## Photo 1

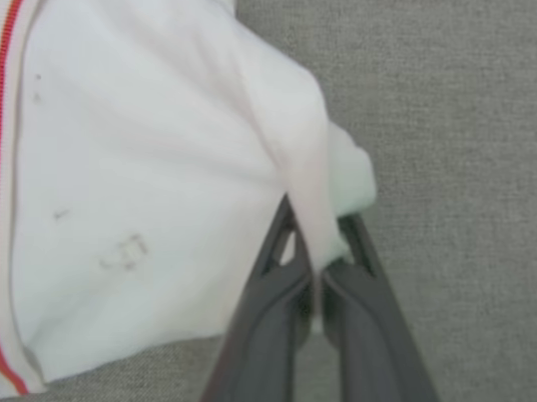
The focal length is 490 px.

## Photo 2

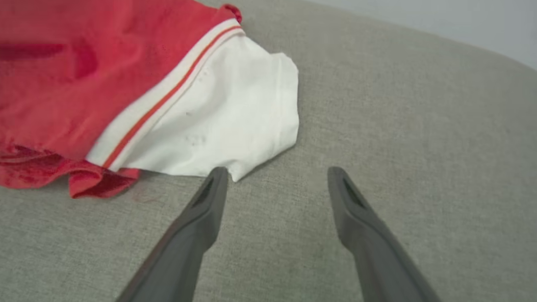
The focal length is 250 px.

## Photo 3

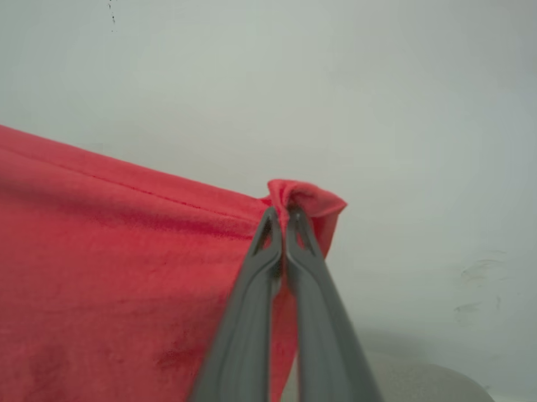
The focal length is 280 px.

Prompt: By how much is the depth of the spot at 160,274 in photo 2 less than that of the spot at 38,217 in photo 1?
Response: 7.1 cm

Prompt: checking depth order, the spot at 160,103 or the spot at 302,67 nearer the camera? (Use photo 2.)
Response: The spot at 160,103

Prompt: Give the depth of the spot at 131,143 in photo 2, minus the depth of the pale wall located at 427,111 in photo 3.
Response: -24.1 cm

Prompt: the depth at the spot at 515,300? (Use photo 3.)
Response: 49.1 cm

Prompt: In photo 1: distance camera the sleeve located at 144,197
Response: 12.5 cm

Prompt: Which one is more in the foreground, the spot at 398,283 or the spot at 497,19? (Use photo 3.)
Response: The spot at 497,19

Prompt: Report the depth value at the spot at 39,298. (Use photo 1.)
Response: 13.2 cm

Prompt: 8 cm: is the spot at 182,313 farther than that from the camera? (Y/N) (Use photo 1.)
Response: Y

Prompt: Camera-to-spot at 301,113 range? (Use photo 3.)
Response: 42.2 cm

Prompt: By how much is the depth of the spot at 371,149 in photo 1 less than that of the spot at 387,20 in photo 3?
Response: 17.2 cm

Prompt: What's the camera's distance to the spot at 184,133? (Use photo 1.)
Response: 12.3 cm

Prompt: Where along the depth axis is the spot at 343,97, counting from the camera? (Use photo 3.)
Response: 39.9 cm

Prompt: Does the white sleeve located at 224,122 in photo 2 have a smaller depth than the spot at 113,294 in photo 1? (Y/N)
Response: N

